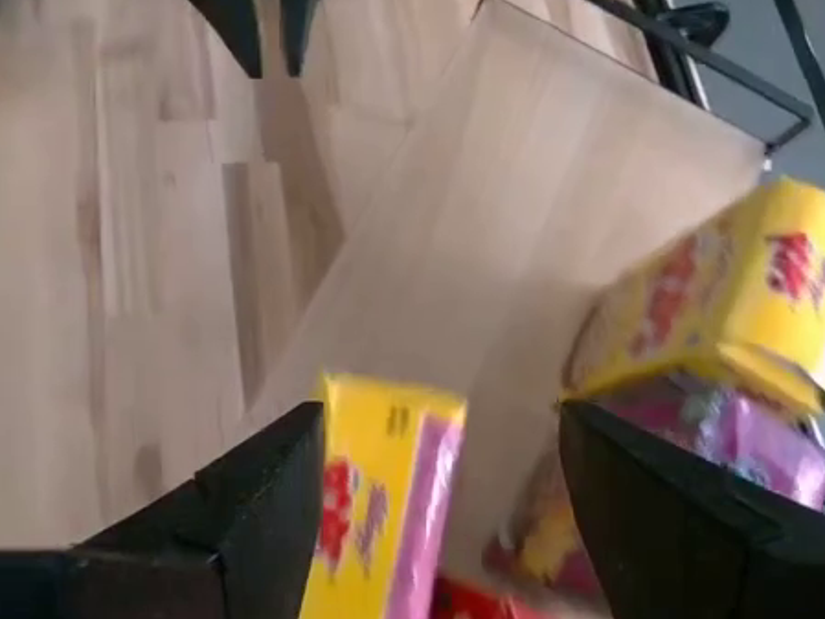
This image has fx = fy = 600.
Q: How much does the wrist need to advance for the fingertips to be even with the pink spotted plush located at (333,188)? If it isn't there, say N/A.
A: N/A
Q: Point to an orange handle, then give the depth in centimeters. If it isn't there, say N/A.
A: N/A
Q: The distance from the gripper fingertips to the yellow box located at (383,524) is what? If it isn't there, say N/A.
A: Estimated at 5.1cm.
